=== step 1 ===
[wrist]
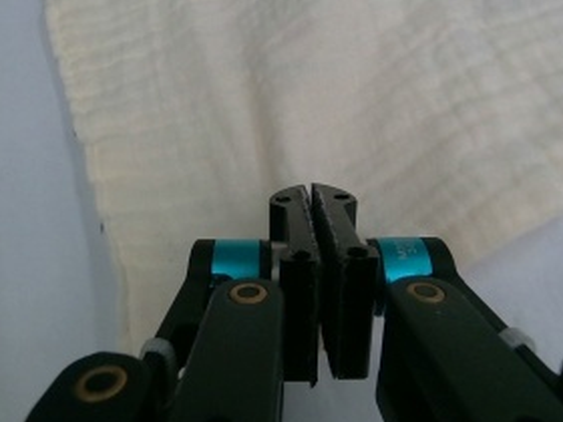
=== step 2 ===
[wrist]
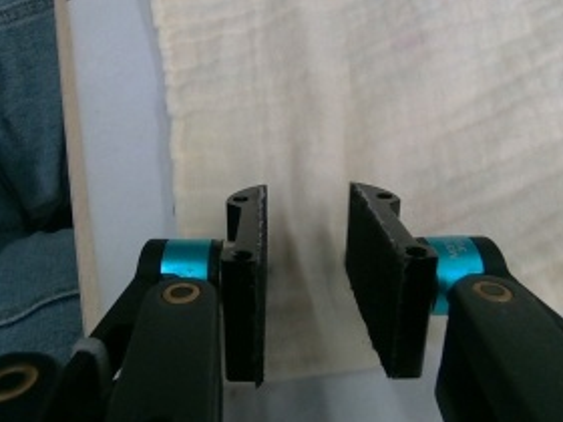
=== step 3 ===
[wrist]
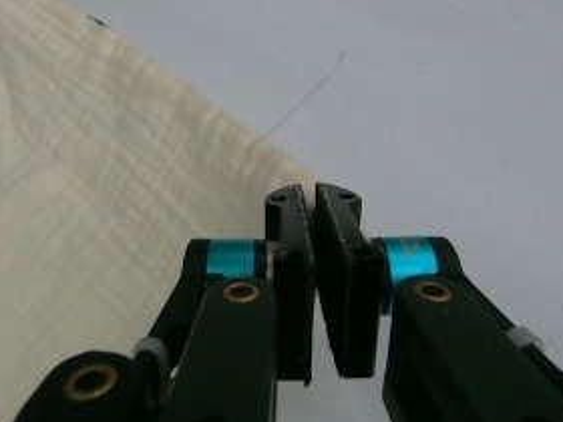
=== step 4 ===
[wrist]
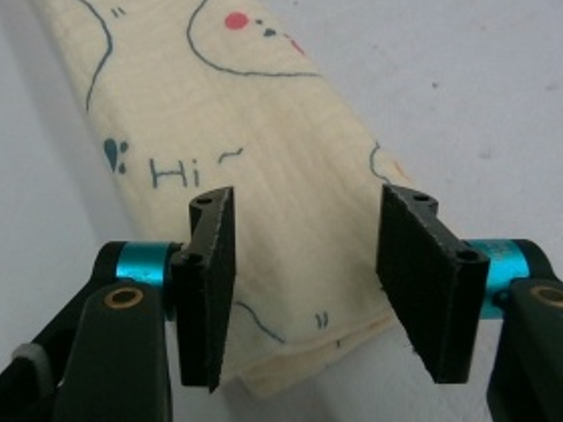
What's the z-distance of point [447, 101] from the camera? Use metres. 0.149 m
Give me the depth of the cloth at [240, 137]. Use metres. 0.116 m
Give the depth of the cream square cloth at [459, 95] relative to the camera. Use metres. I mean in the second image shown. 0.129 m
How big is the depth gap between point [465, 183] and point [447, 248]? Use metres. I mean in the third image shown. 0.088 m
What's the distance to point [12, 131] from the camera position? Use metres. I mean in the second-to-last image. 0.207 m
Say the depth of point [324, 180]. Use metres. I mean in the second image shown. 0.120 m
